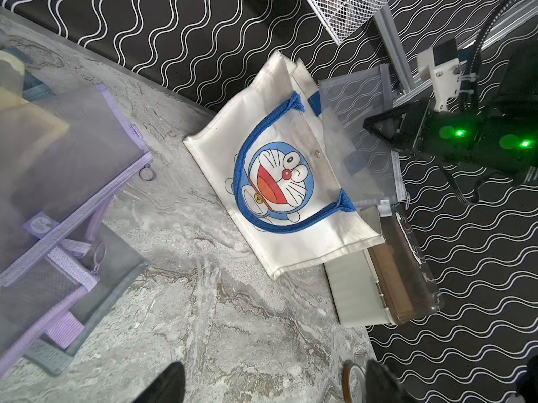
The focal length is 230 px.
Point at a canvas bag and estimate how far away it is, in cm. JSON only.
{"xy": [258, 150], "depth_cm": 37.1}
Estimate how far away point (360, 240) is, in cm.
35.0
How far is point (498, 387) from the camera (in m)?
0.499
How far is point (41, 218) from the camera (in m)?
0.228
